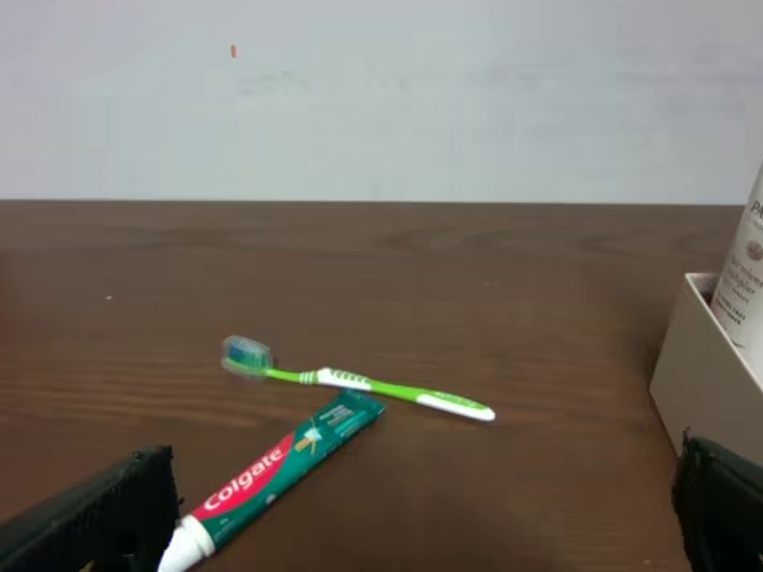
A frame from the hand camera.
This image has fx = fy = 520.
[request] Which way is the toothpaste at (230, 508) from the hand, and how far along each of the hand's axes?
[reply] Left by 9.1 centimetres, then down by 14.0 centimetres, then forward by 11.0 centimetres.
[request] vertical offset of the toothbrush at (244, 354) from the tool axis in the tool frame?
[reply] Down by 12.8 centimetres.
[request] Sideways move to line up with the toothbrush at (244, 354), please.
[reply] Left by 11.7 centimetres.
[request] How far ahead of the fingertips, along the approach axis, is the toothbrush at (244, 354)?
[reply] 22.8 centimetres.
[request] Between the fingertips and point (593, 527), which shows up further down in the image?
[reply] Point (593, 527).
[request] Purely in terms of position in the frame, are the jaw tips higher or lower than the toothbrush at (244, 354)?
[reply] Lower.
